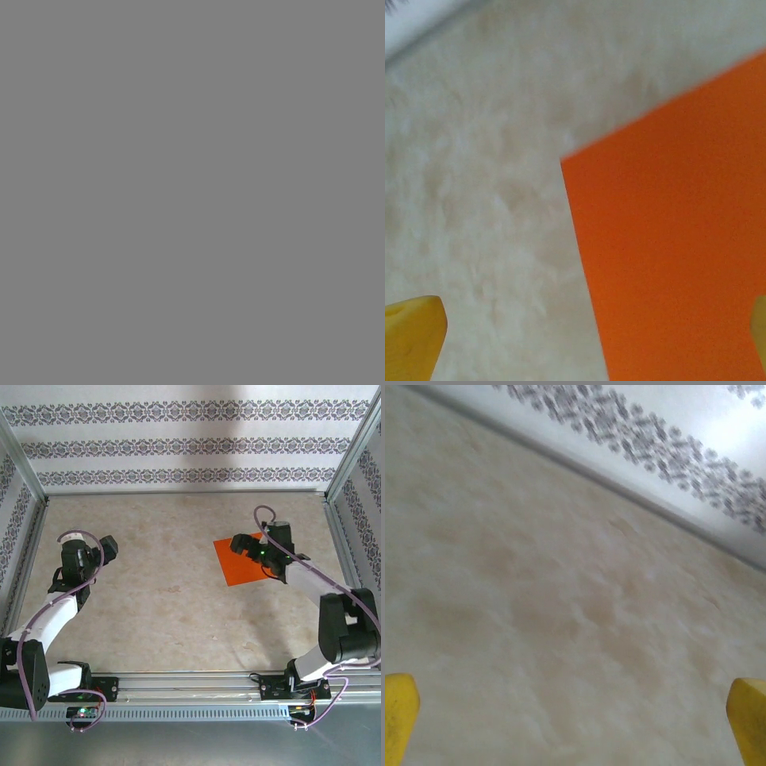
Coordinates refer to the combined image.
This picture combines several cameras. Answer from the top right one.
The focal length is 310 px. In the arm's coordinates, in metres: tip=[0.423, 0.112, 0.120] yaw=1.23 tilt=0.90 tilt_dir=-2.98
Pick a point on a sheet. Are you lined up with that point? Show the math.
Sheet: pixel (716, 222)
Spot straight below the gripper: (694, 302)
Error right in the image ~ 0.018 m
Error up in the image ~ 0.045 m
Image right, in the arm's axes = (cos(yaw), sin(yaw)) = (cos(1.23), sin(1.23)) = (0.334, 0.942)
Image up, in the arm's axes = (-sin(yaw), cos(yaw)) = (-0.942, 0.334)
Move = error right * image right + error up * image up = 0.018 * (0.334, 0.942) + 0.045 * (-0.942, 0.334) = (-0.036, 0.032) m
New position = tip + move = (0.423, 0.112) + (-0.036, 0.032) = (0.387, 0.144) m
Length of the move = sqrt((-0.036)**2 + 0.032**2) = 0.048 m
Lined up (within 0.02 m)? 0.048 >= 0.02, so no
